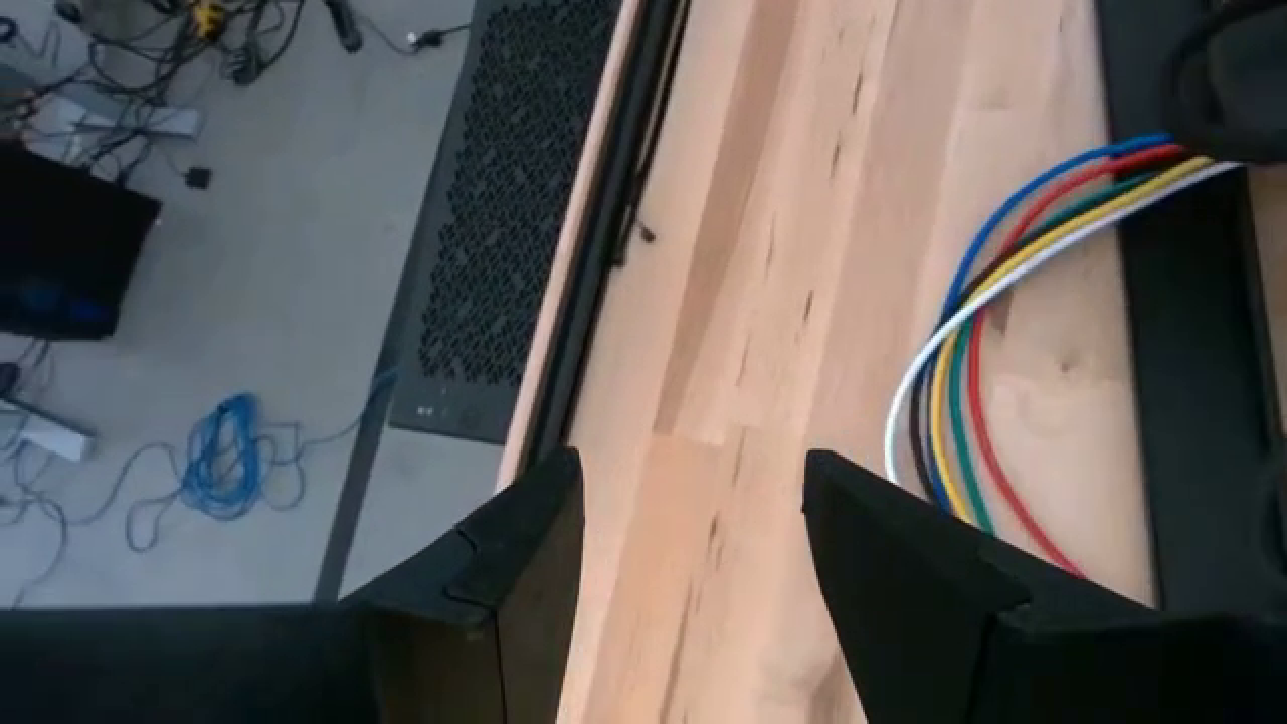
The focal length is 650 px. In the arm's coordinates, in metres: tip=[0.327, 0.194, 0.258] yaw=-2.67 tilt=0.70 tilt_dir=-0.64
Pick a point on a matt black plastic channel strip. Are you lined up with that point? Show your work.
Matt black plastic channel strip: pixel (1191, 262)
Going straight down, the gripper lands at: (840, 524)
Gap right in the picture ≈ 0.170 m
Gap up in the picture ≈ 0.119 m
Picture right, in the arm's axes = (cos(yaw), sin(yaw)) = (cos(-2.67), sin(-2.67)) = (-0.891, -0.454)
Picture up, in the arm's axes = (-sin(yaw), cos(yaw)) = (0.454, -0.891)
Move = gap right × picture right + gap up × picture up = 0.170 × (-0.891, -0.454) + 0.119 × (0.454, -0.891) = (-0.097, -0.183) m
New position = tip + move = (0.327, 0.194) + (-0.097, -0.183) = (0.230, 0.011) m
Distance to move = √((-0.097)² + (-0.183)²) = 0.207 m
Lined up (within 0.02 m)? 0.207 ≥ 0.02, so no
